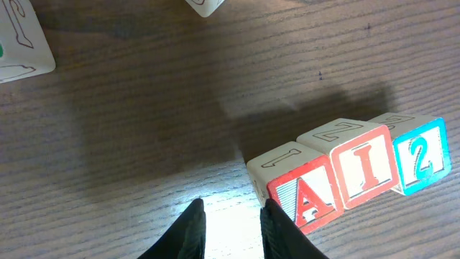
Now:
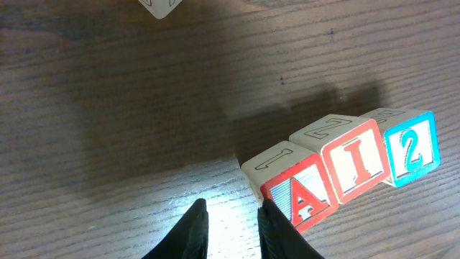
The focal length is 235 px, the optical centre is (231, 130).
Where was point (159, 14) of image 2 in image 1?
[206, 12]
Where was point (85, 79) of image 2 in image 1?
[134, 78]
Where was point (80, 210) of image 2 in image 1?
[129, 205]
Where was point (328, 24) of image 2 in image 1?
[365, 18]
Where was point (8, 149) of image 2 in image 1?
[65, 146]
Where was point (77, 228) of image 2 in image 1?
[127, 222]
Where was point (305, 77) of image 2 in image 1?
[342, 72]
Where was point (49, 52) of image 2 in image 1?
[102, 52]
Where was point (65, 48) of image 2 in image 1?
[115, 48]
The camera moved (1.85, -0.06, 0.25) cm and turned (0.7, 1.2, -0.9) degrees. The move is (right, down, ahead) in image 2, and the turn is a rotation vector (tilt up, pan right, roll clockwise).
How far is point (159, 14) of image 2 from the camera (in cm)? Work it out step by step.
In image 1: (206, 12)
Lens distortion: small
With the camera's turn undone = (206, 12) rotated by (-0.7, -1.2, 0.9) degrees = (203, 15)
Parallax in x = 203 − 159 = 44 px
Pixels from centre = 203 − 231 = -28 px
Depth = (focal length × move right − pixels from centre × move ahead) ÷ parallax = (235 × 1.85 − (-28) × 0.25) ÷ 44 = (434.75 − (-7)) ÷ 44 = 441.75 ÷ 44 = 10.0 cm
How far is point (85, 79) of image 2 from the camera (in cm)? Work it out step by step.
In image 1: (134, 78)
Lens distortion: small
With the camera's turn undone = (134, 78) rotated by (-0.7, -1.2, 0.9) degrees = (129, 79)
Parallax in x = 129 − 85 = 44 px
Pixels from centre = 129 − 231 = -102 px
Depth = (focal length × move right − pixels from centre × move ahead) ÷ parallax = (235 × 1.85 − (-102) × 0.25) ÷ 44 = (434.75 − (-25.5)) ÷ 44 = 460.25 ÷ 44 = 10.5 cm
